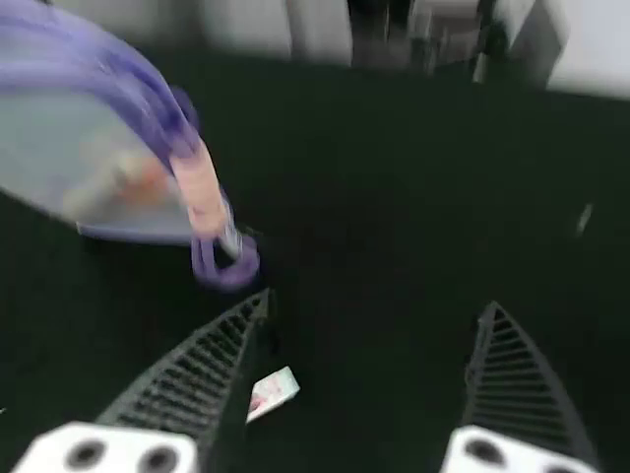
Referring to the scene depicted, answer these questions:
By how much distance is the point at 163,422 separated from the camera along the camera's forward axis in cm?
8.3

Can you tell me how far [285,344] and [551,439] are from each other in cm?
23.8

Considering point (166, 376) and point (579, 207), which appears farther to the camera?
point (579, 207)

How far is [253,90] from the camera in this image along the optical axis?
1.426ft

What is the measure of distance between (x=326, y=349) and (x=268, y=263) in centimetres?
7.9

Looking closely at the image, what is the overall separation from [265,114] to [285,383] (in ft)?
0.811

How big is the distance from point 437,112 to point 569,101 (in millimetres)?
136

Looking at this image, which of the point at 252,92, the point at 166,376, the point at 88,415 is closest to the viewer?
the point at 166,376

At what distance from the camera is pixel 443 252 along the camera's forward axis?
342 millimetres

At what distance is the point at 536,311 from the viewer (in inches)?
12.61

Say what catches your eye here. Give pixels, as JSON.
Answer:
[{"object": "pouch", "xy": [89, 168]}, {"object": "small tube", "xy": [98, 190]}]

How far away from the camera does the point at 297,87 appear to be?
0.439 m

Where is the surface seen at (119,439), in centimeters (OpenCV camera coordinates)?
(-3.4, 3.4, 7.5)

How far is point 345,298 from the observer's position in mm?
323

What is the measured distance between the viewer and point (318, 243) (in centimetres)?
34.5

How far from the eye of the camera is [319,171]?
0.382 m

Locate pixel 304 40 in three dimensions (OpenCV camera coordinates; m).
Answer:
(-0.023, -0.244, 0.554)
